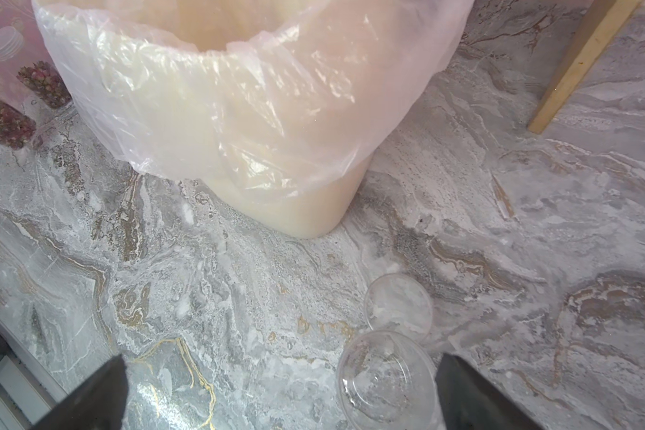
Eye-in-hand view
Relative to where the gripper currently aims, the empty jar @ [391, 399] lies 10.0 cm to the right and 19.8 cm down.
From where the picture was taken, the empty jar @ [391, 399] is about 29.1 cm away.
